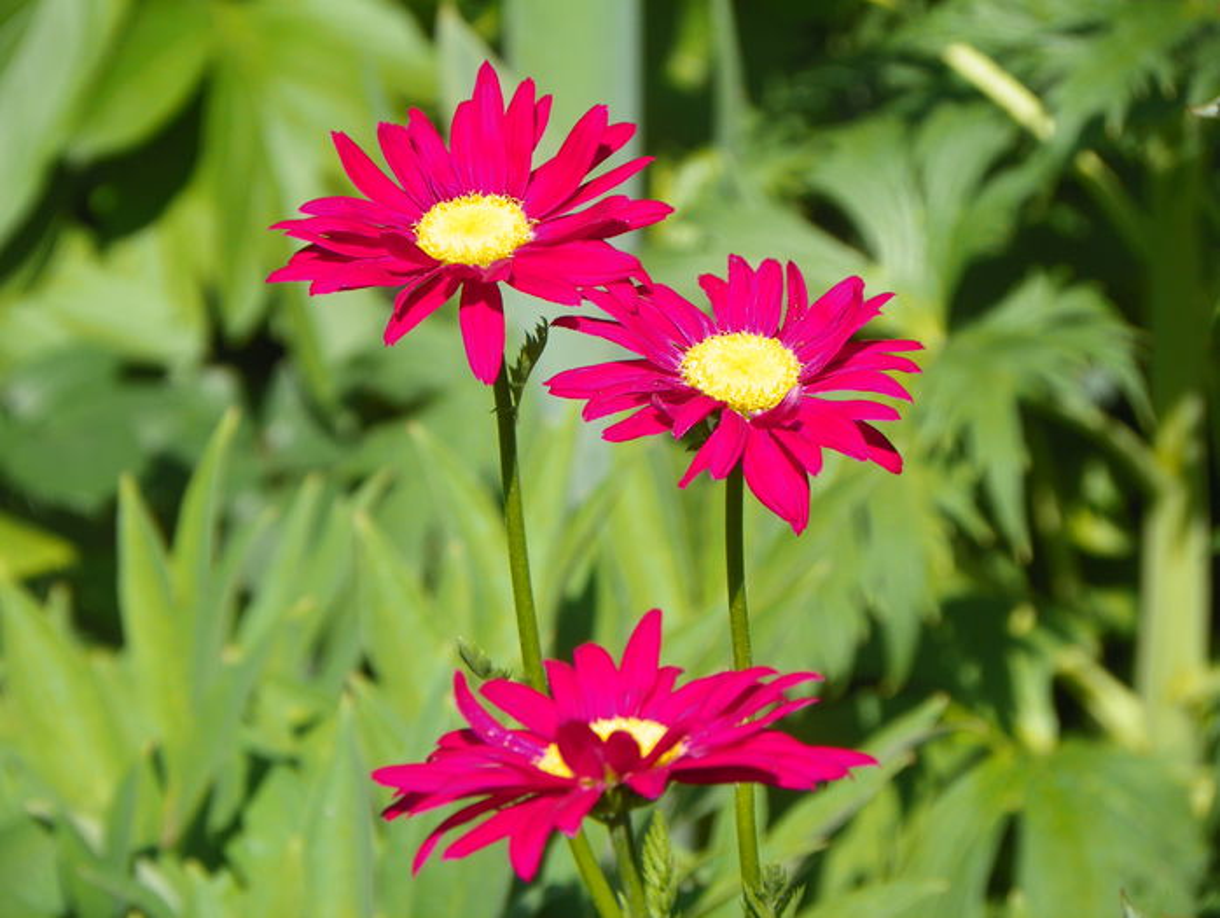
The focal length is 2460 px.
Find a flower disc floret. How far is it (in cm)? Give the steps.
Position in the image: (605, 731)
Edge pixels: (533, 761), (668, 730)
Apparent size = sqrt((668 - 533)^2 + (761 - 730)^2) = 139 px
True size: about 2.2 cm
Distance from the camera = focal length * true size / apparent size = 2460 * 2.2 / 139 = 38.9 cm
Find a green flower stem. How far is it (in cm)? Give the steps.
Position in the image: (530, 614)
Edge pixels: (499, 378), (598, 913)
Apparent size = sqrt((598 - 499)^2 + (913 - 378)^2) = 544 px
True size: about 8.2 cm
Distance from the camera = focal length * true size / apparent size = 2460 * 8.2 / 544 = 37.1 cm
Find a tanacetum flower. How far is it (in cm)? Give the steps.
Position in the image: (603, 745)
Edge pixels: (376, 780), (810, 703)
Apparent size = sqrt((810 - 376)^2 + (780 - 703)^2) = 441 px
True size: about 6.5 cm
Distance from the camera = focal length * true size / apparent size = 2460 * 6.5 / 441 = 36.3 cm
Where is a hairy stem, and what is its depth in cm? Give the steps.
Position in the image: (741, 663)
Edge pixels: (734, 471), (748, 887)
Apparent size = sqrt((748 - 734)^2 + (887 - 471)^2) = 416 px
True size: about 6.3 cm
Distance from the camera = focal length * true size / apparent size = 2460 * 6.3 / 416 = 37.3 cm
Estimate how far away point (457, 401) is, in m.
0.87
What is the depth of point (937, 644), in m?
0.80
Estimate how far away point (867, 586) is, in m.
0.71
